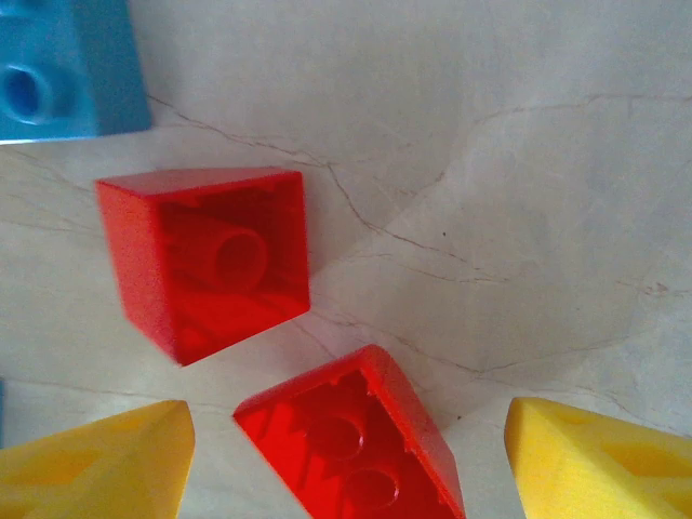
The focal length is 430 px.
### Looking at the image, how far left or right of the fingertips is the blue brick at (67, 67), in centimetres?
Just about 4.7 centimetres left.

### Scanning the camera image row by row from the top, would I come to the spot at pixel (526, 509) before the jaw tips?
No.

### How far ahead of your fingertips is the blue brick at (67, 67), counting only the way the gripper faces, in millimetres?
I'd say 9 millimetres.

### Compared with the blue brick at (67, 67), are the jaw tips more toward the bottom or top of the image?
The jaw tips are closer to the bottom edge than the blue brick at (67, 67).

